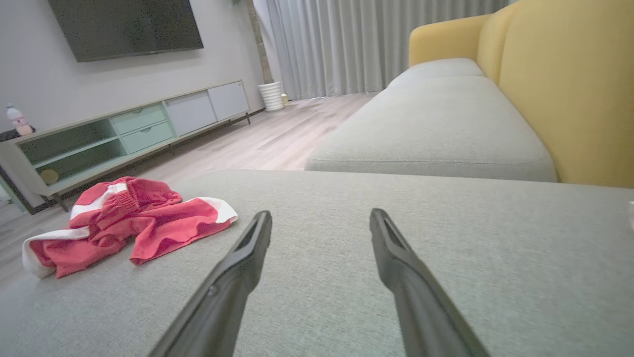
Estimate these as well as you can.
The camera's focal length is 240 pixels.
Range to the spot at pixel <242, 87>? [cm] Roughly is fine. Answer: 277 cm.
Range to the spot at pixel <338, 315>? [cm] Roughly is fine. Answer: 19 cm.
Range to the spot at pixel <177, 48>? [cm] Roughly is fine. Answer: 234 cm.
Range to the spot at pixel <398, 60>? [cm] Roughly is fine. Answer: 329 cm.
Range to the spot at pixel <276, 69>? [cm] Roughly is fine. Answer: 385 cm.
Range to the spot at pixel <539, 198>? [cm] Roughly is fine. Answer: 28 cm.
